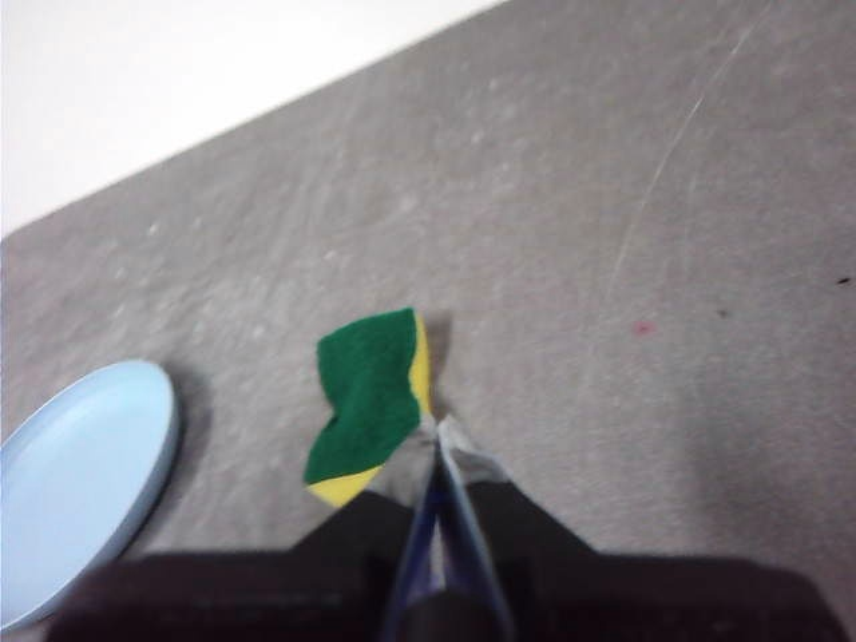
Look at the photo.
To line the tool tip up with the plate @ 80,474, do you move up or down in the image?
Down.
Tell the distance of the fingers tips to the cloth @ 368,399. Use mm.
188 mm.
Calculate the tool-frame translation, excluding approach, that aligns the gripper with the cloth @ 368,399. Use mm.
Left 36 mm; down 81 mm.
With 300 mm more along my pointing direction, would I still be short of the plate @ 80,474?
No.
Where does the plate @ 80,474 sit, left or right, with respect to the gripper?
Left.
